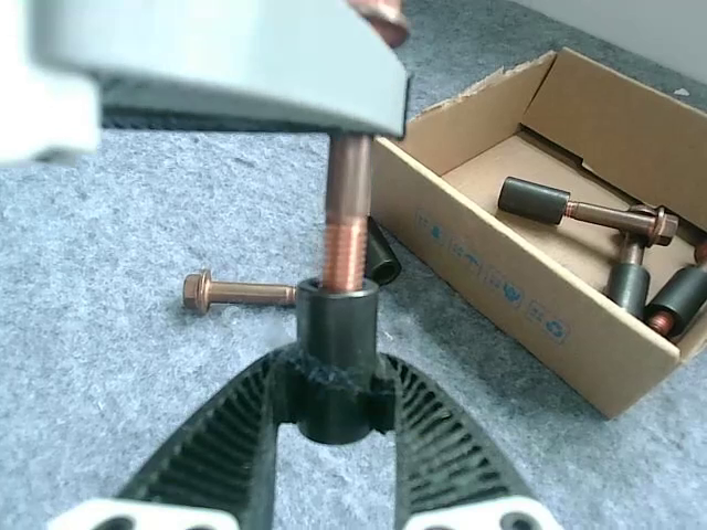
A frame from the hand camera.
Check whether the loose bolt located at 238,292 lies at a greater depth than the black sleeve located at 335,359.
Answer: Yes
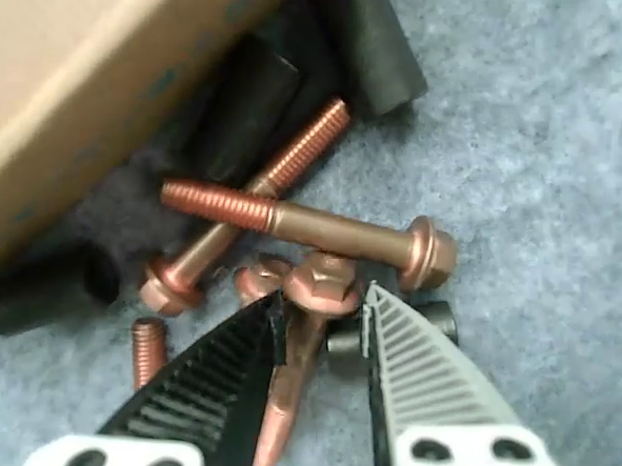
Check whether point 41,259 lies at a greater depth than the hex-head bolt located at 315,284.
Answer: Yes
